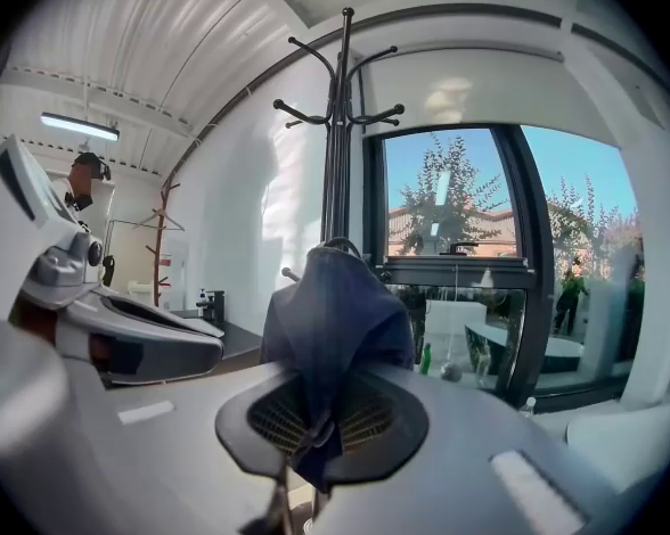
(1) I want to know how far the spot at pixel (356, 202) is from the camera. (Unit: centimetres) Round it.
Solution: Looks like 75 centimetres.
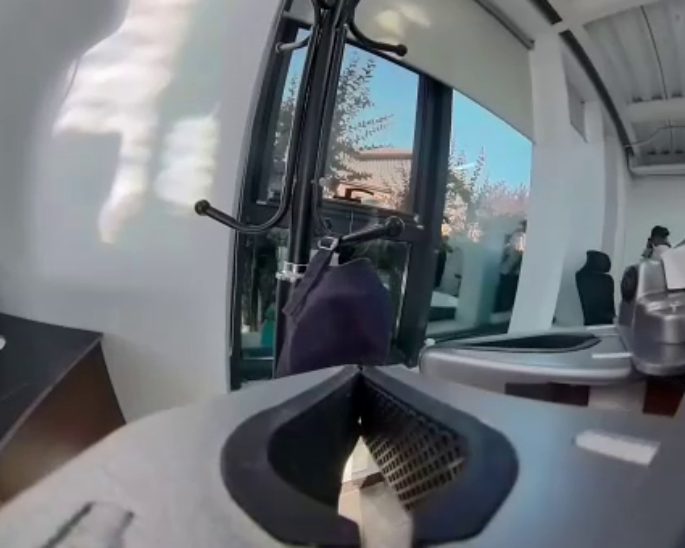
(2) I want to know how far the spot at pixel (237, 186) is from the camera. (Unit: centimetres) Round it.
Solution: Looks like 49 centimetres.
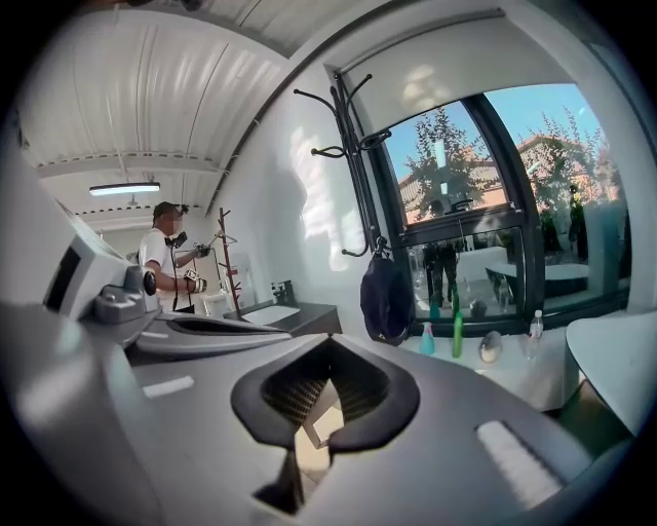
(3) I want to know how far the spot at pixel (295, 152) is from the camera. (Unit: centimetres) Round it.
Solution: Looks like 99 centimetres.
